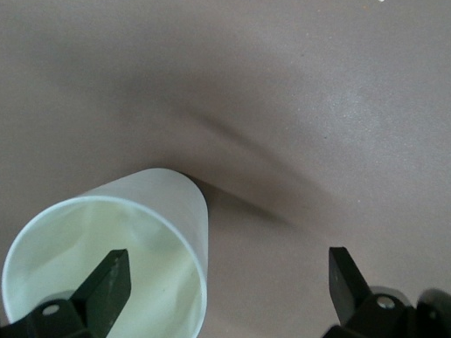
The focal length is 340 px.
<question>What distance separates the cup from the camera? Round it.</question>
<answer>roughly 0.14 m</answer>
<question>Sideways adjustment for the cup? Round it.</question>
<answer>0.08 m left</answer>
